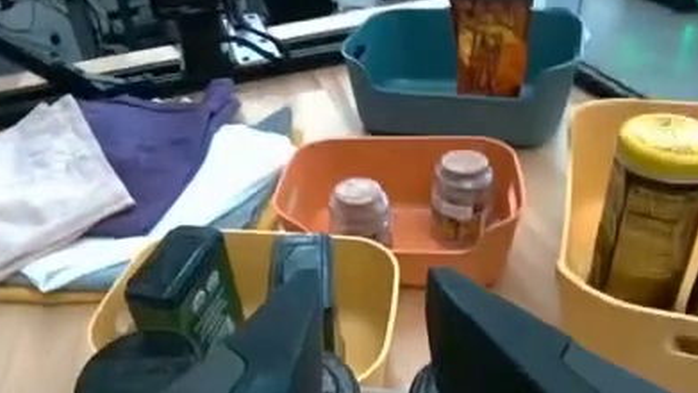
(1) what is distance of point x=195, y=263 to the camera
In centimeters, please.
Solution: It's roughly 29.0 centimeters from the lens.
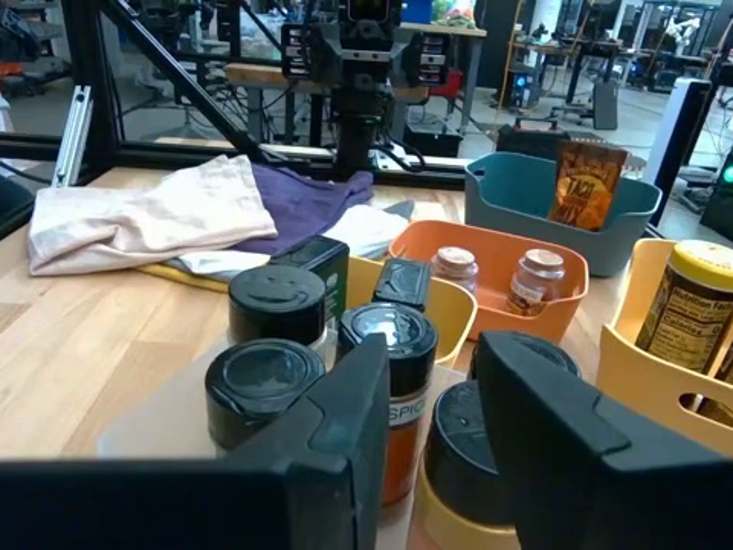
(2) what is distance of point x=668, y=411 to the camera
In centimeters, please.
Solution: It's roughly 26.8 centimeters from the lens.
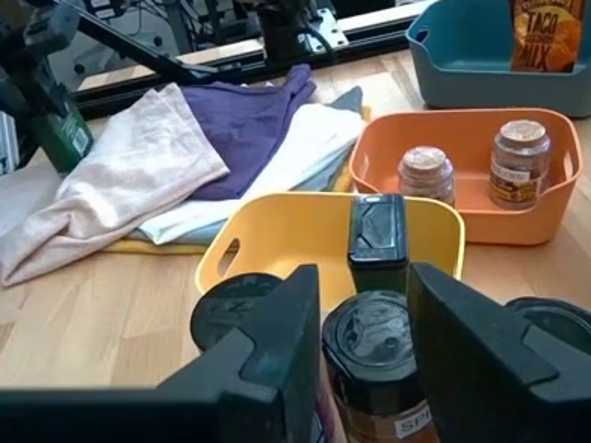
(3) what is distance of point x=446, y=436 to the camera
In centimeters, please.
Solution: It's roughly 8.4 centimeters from the lens.
